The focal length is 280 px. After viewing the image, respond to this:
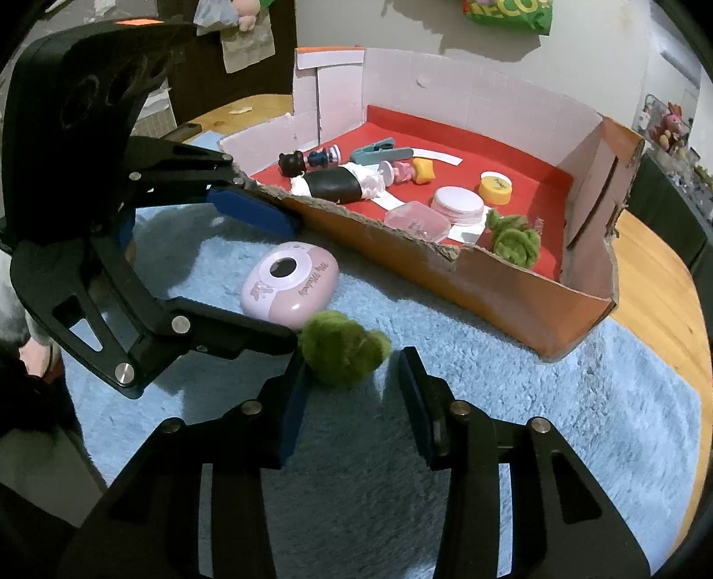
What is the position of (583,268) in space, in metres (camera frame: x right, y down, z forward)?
(0.142, -0.012, 0.129)

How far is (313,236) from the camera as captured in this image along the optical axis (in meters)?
0.178

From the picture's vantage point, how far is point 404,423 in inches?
4.23

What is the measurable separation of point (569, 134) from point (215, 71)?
1424mm

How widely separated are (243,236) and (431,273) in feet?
0.434

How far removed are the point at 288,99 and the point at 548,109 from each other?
485 mm

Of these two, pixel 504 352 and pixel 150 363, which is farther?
pixel 504 352

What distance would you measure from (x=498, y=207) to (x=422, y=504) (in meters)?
0.214

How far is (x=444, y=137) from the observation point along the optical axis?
263 mm

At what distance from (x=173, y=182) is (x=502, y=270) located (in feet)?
0.519

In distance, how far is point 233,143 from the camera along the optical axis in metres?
0.193

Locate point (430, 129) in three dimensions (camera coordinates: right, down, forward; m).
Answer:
(0.084, -0.180, 0.268)

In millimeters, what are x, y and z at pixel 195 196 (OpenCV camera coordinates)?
(-89, -51, 128)

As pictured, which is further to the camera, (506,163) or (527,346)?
(506,163)

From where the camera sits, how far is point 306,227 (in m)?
0.180

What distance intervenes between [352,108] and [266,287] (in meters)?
0.273

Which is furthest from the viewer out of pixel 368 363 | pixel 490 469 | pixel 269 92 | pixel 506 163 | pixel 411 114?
pixel 269 92

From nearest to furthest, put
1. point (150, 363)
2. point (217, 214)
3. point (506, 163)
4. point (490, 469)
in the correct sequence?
point (490, 469) → point (150, 363) → point (217, 214) → point (506, 163)

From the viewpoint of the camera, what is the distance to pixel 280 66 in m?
1.156

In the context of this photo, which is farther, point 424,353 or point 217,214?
point 217,214

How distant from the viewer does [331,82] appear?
0.233 metres

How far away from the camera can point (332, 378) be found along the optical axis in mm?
105

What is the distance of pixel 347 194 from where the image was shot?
7.15 inches
